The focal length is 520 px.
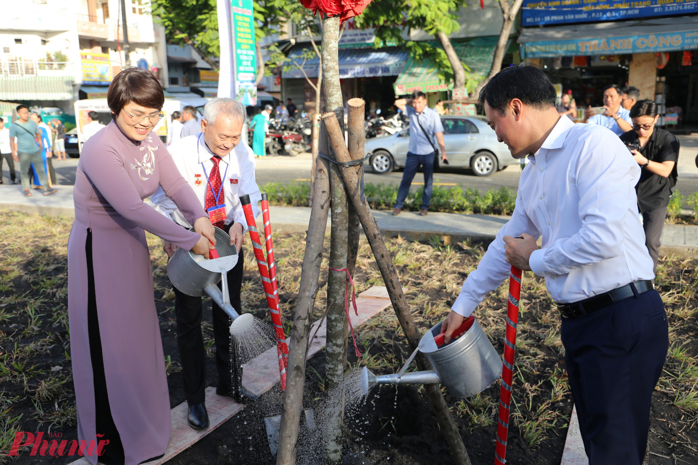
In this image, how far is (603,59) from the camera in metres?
18.2

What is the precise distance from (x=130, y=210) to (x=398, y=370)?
2.01 metres

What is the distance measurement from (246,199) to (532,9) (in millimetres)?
18074

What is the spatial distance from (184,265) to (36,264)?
4398 mm

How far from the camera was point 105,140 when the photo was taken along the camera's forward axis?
2404 mm

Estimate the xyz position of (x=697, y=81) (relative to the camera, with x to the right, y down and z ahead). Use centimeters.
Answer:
(1314, -571, 1972)

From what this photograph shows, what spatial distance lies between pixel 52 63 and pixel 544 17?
2909 cm

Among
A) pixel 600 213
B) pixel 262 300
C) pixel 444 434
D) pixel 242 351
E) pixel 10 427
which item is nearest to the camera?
pixel 600 213

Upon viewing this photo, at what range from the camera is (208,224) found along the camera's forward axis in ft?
8.93

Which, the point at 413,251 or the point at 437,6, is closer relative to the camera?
the point at 413,251

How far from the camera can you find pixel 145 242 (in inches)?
106

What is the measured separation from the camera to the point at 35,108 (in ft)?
75.6

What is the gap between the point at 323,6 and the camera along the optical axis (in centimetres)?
217

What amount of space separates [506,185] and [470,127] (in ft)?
7.86

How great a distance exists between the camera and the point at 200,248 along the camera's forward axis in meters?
2.51

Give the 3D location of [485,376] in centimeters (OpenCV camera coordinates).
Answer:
(55, 58, 212)

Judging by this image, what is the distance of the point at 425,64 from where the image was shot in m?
20.0

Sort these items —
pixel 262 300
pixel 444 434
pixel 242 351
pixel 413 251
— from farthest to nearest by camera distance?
pixel 413 251
pixel 262 300
pixel 242 351
pixel 444 434

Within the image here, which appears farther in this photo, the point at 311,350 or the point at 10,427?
the point at 311,350

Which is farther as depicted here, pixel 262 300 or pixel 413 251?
pixel 413 251

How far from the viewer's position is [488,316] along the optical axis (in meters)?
4.21

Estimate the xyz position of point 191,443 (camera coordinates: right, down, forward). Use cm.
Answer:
(-86, 115, 285)

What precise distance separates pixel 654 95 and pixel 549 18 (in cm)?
446
